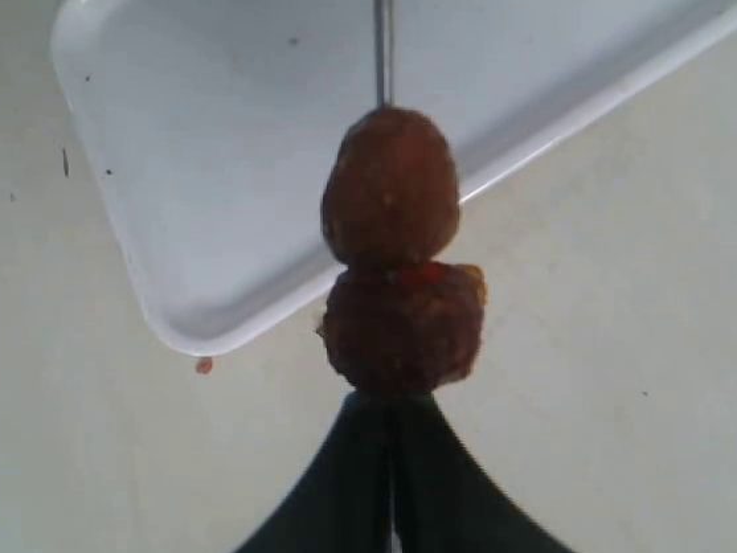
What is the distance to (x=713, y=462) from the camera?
0.179 metres

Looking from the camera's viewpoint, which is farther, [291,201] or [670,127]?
[291,201]

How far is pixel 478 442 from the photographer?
20.2cm

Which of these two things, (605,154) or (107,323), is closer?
(605,154)

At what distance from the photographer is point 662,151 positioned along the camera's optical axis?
199 mm

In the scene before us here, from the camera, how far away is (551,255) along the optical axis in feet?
0.673

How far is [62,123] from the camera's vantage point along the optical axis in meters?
0.294

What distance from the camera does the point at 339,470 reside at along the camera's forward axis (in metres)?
0.089

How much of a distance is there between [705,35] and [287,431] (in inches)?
7.18

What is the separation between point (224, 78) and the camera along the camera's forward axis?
26.4cm

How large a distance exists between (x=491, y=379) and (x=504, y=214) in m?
0.053

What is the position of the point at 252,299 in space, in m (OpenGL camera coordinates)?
(-0.043, -0.008, -0.241)

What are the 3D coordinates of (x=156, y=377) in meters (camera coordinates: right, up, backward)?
(-0.080, -0.038, -0.250)

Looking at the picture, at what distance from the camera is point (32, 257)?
11.21 inches

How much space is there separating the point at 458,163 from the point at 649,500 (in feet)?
0.385

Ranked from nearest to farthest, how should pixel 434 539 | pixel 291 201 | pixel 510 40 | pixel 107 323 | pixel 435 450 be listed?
1. pixel 434 539
2. pixel 435 450
3. pixel 510 40
4. pixel 291 201
5. pixel 107 323

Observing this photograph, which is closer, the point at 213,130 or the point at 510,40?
the point at 510,40

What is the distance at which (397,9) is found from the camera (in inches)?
9.48

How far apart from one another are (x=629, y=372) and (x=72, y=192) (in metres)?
0.233

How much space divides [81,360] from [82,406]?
0.060ft

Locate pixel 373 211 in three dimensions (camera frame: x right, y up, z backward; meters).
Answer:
(0.001, 0.010, -0.098)

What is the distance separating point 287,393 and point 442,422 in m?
0.133

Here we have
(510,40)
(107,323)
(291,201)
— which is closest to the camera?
(510,40)
